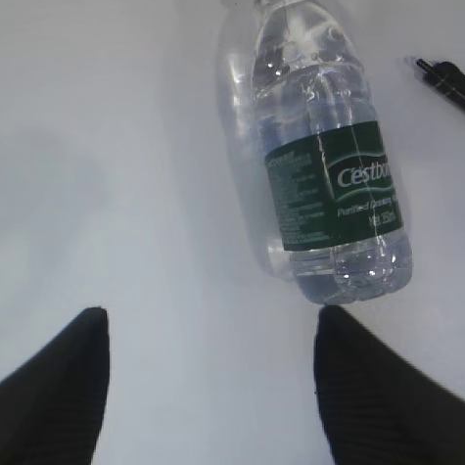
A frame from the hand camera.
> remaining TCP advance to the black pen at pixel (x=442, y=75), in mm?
184
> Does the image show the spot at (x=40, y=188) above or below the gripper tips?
Above
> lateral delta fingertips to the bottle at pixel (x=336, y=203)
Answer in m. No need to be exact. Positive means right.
+0.06
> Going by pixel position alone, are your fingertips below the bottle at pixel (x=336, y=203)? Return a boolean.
True
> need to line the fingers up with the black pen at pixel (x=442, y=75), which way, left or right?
right
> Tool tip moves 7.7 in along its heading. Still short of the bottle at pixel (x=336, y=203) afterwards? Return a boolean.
False
